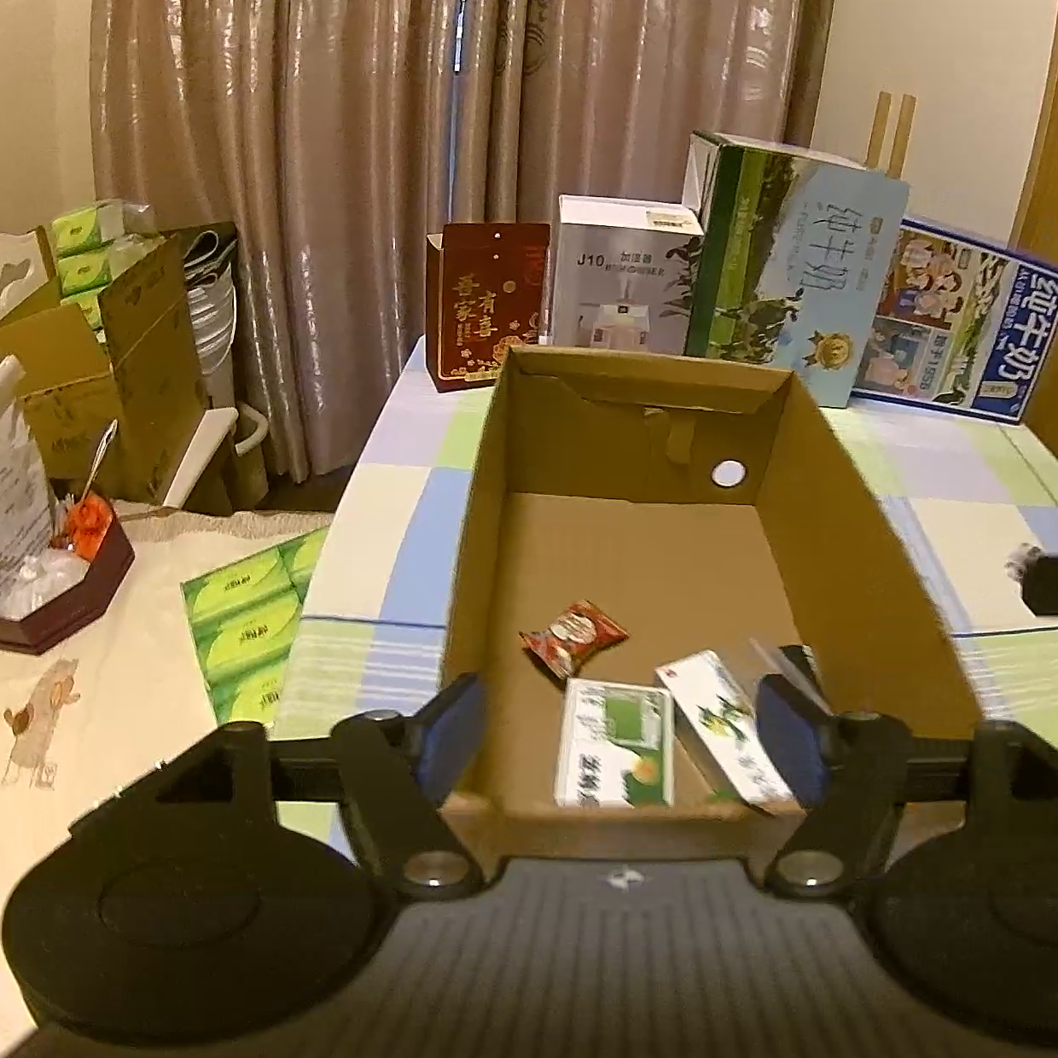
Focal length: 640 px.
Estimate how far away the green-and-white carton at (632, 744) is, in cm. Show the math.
True size ≈ 5.7 cm
Edge pixels: (561, 743), (673, 746)
Apparent size = √((673 - 561)² + (746 - 743)²) = 112 px
Depth = focal length · true size / apparent size = 640 · 5.7 / 112 = 32.6 cm
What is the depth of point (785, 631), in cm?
42.5
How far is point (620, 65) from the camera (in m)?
1.146
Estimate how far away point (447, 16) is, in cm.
100.2
